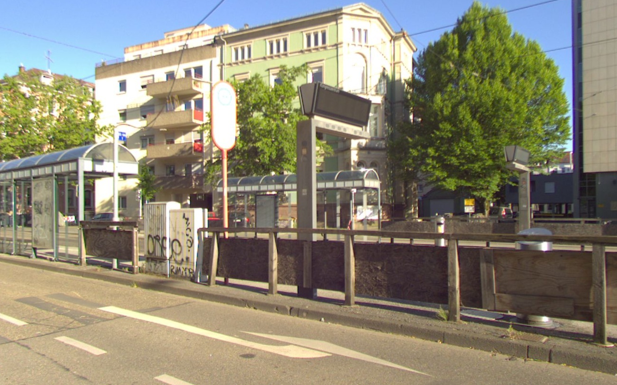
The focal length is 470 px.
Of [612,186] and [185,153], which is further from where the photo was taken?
[185,153]

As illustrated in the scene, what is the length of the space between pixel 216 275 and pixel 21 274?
224 inches

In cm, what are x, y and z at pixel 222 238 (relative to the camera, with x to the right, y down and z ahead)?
(-151, 77, 817)

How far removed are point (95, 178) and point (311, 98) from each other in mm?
9125

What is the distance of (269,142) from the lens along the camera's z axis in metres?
30.2

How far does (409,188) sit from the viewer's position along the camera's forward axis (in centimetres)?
4140

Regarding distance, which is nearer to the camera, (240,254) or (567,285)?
(567,285)

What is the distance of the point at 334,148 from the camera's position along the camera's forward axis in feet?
119

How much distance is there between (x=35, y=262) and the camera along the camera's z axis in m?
12.0

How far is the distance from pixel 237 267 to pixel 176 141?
3642cm

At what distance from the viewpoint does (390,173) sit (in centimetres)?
4084

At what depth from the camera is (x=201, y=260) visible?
862cm

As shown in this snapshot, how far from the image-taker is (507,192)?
7012cm

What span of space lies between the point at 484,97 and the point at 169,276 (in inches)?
982

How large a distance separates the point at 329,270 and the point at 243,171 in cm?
3314

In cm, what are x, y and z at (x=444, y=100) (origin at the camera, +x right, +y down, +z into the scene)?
(867, -574, 3135)

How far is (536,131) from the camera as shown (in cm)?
2948

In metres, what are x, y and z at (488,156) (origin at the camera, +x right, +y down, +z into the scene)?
(11.08, -2.13, 30.24)

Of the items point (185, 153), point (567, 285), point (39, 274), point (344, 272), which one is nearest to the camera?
point (567, 285)

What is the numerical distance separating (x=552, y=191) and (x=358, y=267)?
6850 cm

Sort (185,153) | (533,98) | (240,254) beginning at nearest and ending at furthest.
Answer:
1. (240,254)
2. (533,98)
3. (185,153)

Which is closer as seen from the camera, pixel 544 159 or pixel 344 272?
pixel 344 272

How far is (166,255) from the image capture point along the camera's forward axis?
895cm
